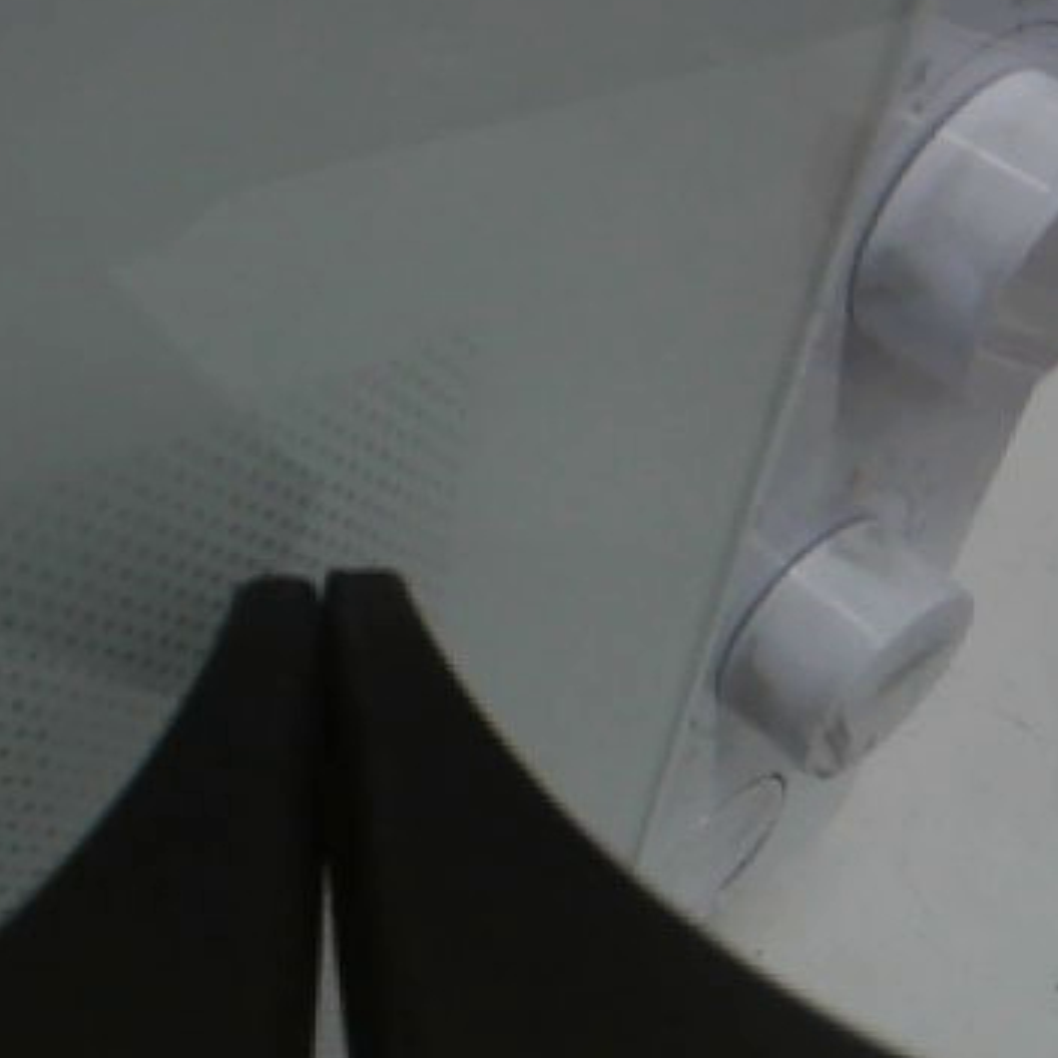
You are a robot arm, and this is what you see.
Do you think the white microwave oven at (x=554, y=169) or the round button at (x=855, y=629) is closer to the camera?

The white microwave oven is the nearer one.

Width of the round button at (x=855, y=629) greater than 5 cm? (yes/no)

No

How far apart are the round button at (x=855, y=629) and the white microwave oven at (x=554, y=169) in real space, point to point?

roughly 11.6 cm

